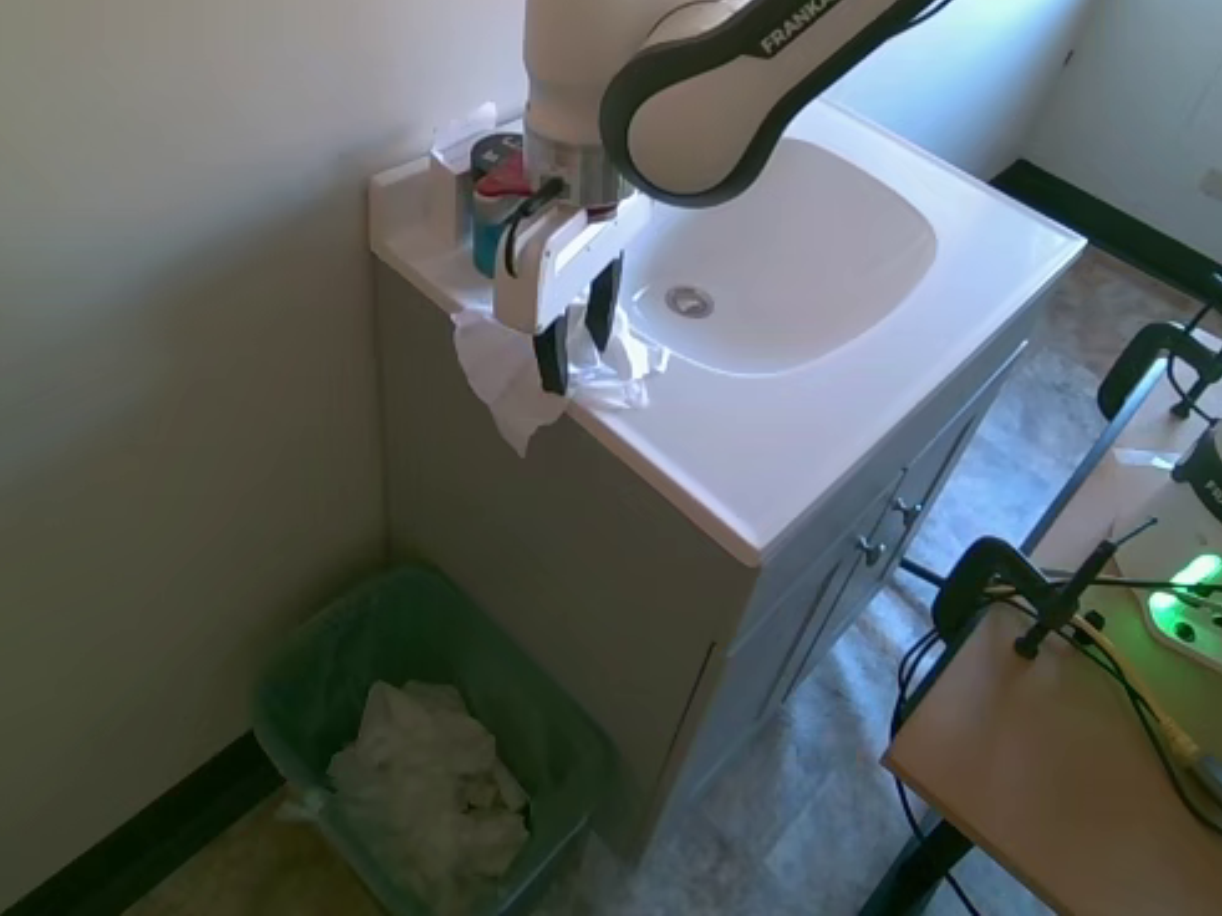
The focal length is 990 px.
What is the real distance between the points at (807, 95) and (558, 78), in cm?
17.7
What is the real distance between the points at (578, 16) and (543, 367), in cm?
28.0
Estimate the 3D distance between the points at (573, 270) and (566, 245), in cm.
2.5
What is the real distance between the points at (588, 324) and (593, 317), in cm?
1.0
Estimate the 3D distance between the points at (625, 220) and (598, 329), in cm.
11.0
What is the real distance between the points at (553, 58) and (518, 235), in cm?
11.6
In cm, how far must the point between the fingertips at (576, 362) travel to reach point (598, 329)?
3.7
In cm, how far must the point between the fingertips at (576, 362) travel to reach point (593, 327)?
3.7
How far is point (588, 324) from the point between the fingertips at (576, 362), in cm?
3.8
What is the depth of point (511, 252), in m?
0.653
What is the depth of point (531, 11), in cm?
63.1
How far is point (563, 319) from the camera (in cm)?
74.4
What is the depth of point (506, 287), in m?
0.676
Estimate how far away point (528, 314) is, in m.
0.678
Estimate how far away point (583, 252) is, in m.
0.721
